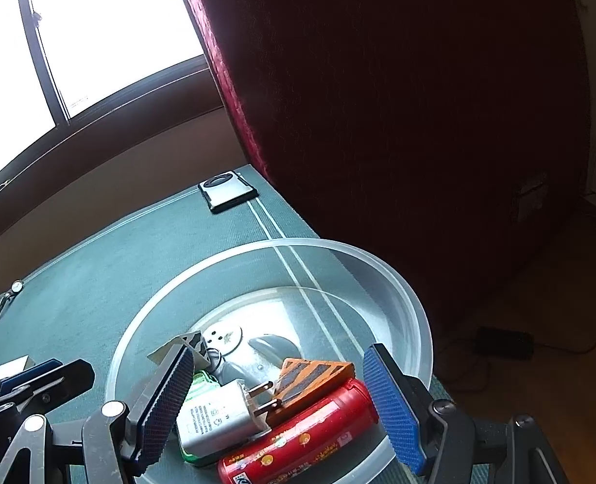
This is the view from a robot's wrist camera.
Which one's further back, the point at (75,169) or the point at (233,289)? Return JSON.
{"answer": "point at (75,169)"}
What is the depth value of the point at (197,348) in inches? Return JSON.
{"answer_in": 7.9}
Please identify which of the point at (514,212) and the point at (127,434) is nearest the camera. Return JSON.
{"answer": "point at (127,434)"}
